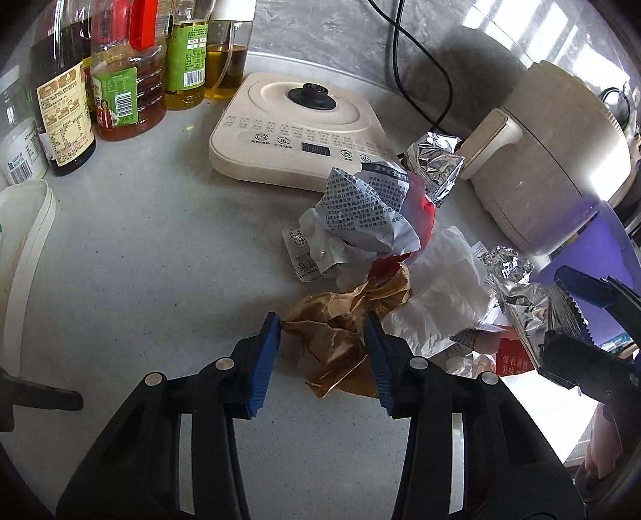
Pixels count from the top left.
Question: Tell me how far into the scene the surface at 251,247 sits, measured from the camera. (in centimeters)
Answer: Its depth is about 15 centimeters.

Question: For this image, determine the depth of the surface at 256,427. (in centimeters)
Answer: Roughly 10 centimeters from the viewpoint.

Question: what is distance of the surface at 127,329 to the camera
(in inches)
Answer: Roughly 4 inches.

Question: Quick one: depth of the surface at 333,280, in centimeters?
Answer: 16 centimeters, roughly.

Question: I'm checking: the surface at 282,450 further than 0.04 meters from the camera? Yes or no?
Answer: Yes.

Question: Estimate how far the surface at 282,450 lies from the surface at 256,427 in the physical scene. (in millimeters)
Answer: About 19 millimeters, straight-line.

